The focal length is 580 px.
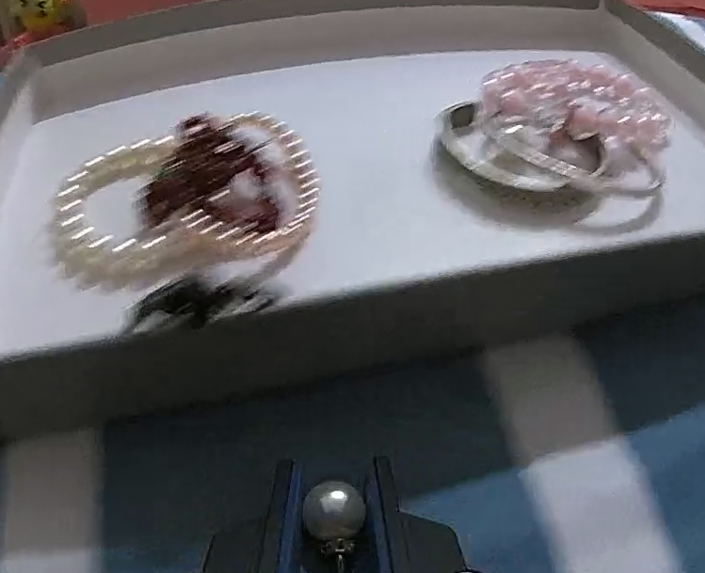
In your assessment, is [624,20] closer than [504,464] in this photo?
No

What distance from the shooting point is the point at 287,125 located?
22.8cm

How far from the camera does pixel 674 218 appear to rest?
0.191 m

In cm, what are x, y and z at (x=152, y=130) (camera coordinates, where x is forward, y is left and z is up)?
(23.1, 8.4, 6.8)

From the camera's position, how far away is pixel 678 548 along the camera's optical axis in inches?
4.38

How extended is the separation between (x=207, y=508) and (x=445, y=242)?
0.106m

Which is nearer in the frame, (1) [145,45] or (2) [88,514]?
(2) [88,514]

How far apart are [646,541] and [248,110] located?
21.5 centimetres

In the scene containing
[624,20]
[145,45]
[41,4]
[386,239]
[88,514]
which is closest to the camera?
[88,514]

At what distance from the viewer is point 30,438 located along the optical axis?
0.132 m

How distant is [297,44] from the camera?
271mm

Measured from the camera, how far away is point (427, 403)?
0.463 feet

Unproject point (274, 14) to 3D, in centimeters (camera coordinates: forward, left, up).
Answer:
(26.5, 3.7, 13.6)

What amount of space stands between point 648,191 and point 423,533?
0.541ft

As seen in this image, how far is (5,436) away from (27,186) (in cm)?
12.0

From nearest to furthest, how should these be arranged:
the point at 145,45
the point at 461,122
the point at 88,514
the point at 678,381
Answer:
the point at 88,514 < the point at 678,381 < the point at 461,122 < the point at 145,45

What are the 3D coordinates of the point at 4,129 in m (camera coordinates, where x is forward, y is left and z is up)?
(0.211, 0.148, 0.070)

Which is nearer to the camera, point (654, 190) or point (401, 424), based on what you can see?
point (401, 424)

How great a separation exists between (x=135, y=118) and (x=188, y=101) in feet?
0.084

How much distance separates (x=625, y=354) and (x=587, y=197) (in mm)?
66

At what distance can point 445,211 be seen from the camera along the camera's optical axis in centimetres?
19.0

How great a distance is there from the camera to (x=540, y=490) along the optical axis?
12.4 centimetres

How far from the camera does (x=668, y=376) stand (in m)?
0.145
